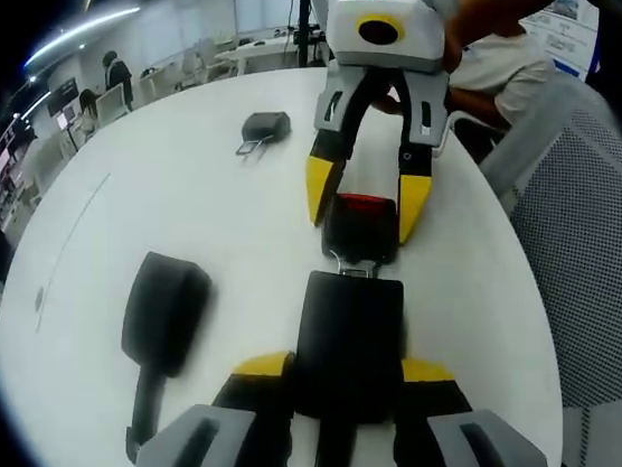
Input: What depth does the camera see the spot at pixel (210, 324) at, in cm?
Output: 13.7cm.
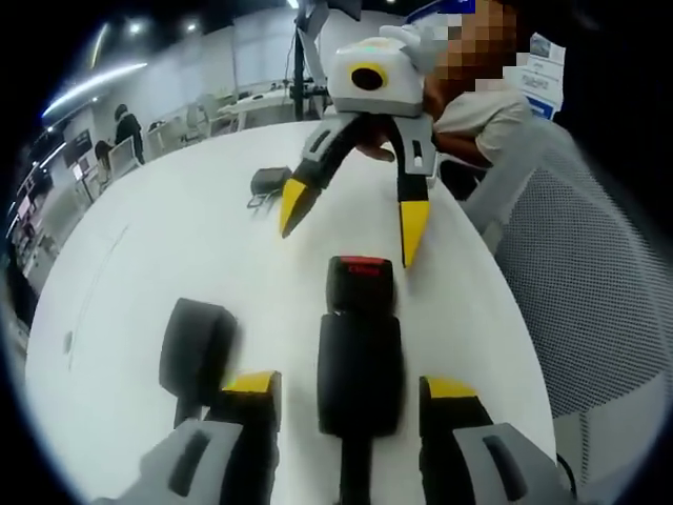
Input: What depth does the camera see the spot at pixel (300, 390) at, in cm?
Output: 13.2cm.
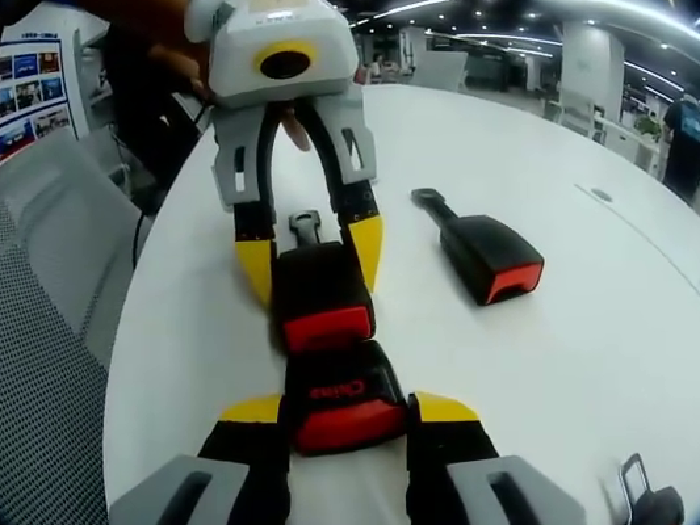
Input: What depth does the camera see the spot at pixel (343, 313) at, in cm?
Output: 13.6cm.
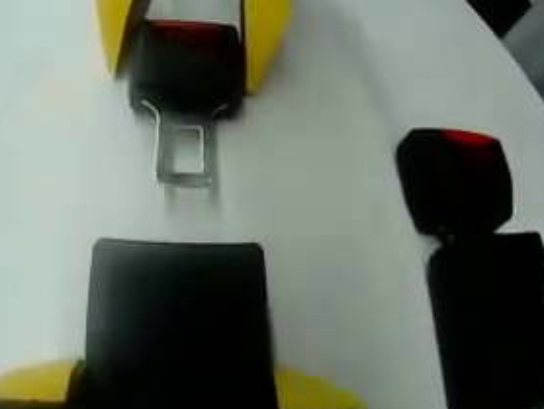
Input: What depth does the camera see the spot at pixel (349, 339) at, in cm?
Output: 14.6cm.
